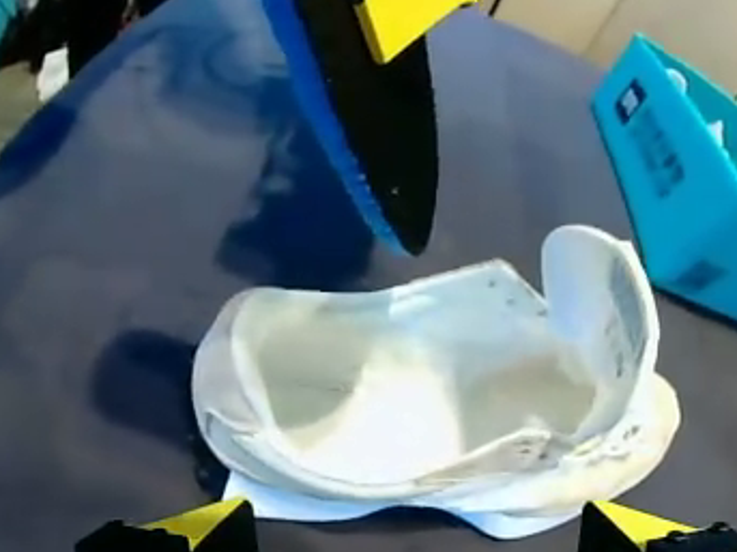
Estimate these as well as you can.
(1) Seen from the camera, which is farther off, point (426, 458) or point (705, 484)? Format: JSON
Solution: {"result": "point (705, 484)"}
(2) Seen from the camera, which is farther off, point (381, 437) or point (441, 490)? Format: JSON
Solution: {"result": "point (381, 437)"}
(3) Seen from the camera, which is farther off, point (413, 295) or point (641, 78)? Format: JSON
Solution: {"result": "point (641, 78)"}
